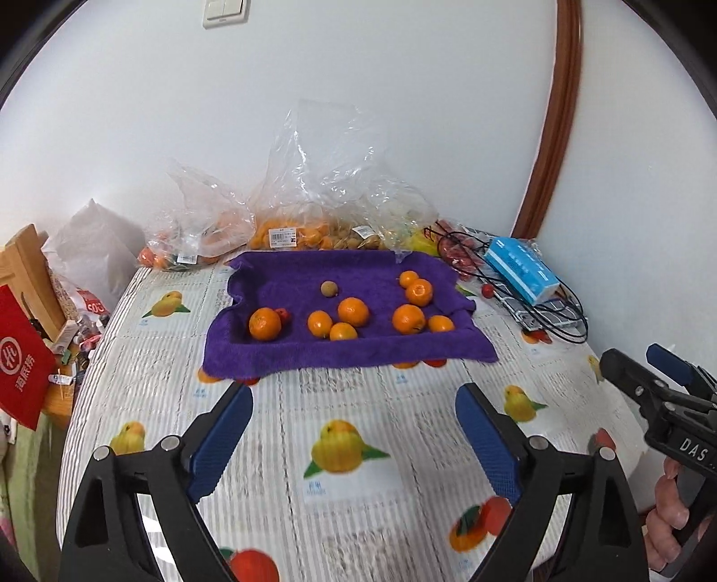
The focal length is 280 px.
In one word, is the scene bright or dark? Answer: Bright
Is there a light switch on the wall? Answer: Yes, there is a white switch at the top of the wall.
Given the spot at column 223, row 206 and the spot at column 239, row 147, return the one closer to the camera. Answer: spot at column 223, row 206
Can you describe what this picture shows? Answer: Black gripper jaws with blue pads reach over a table with a fruit-patterned cloth, where oranges and other small round fruits sit on a purple towel in front of plastic bags of produce.
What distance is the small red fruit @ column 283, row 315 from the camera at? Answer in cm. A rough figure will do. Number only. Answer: 36
